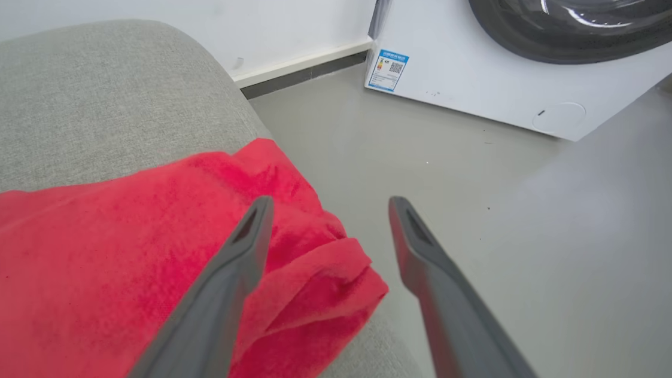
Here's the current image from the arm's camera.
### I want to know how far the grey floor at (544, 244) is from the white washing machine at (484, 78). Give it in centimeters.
40.0cm.

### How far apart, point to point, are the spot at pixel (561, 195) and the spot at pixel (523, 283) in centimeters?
28.3cm.

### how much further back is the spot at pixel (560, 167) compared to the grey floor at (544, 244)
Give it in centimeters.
13.7cm.

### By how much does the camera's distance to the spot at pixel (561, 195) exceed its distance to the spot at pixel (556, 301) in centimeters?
15.0cm.

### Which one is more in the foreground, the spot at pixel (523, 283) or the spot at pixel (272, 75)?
The spot at pixel (523, 283).

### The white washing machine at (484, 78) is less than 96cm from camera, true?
Yes.

